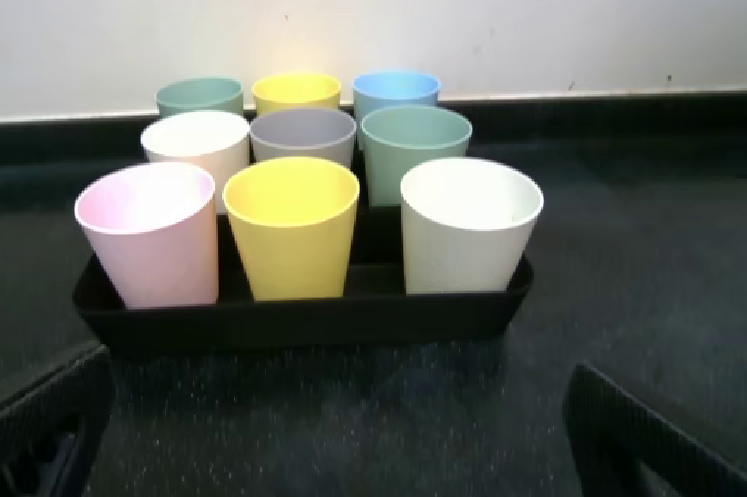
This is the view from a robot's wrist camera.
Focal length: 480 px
> If the yellow cup at <290, 196> were pushed toward the right edge of the photo, would it get horizontally farther from the pink cup at <143, 211>?
Yes.
> In a horizontally flipped copy of this image, which side of the pink cup at <143, 211> would the yellow cup at <290, 196> be on, right or left?
Left.
